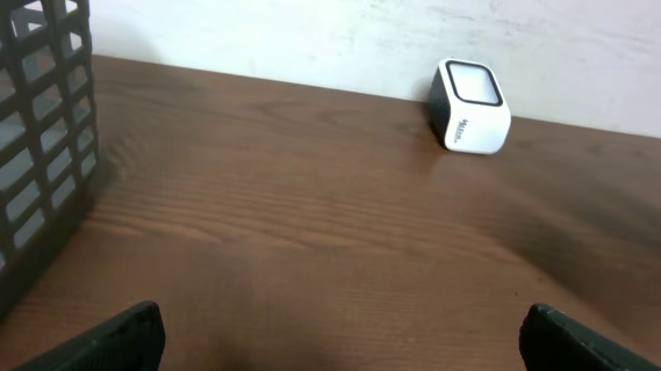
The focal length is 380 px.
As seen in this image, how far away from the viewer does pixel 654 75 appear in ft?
2.00

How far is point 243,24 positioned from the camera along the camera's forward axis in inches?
21.47

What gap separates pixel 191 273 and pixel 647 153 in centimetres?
72.9

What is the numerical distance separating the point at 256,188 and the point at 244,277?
0.362 feet

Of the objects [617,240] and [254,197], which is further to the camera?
[617,240]

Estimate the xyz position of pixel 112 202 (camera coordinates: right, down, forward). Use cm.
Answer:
(-19.0, 1.5, 33.0)

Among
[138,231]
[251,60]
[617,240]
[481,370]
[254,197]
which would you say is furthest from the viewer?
[251,60]

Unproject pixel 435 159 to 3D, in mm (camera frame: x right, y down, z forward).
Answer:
(133, -33, 479)

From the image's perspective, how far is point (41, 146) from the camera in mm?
229

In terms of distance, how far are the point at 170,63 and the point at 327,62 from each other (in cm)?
23.7

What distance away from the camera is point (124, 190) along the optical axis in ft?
1.13

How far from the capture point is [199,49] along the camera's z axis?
0.56 m

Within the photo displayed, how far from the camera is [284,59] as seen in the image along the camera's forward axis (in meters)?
0.58

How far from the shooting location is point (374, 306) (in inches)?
11.42

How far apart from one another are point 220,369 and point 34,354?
108 mm

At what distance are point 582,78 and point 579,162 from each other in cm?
16.6

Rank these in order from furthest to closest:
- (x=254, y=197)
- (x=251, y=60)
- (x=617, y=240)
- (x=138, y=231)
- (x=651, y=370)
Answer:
(x=251, y=60)
(x=617, y=240)
(x=254, y=197)
(x=138, y=231)
(x=651, y=370)

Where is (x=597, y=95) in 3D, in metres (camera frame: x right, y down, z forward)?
(0.456, -0.154, 0.629)

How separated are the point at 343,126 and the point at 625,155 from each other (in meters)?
0.47

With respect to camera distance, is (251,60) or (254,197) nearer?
(254,197)

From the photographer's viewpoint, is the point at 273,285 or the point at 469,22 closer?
the point at 273,285

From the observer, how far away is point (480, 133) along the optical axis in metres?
0.48

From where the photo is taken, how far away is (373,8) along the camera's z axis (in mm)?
537
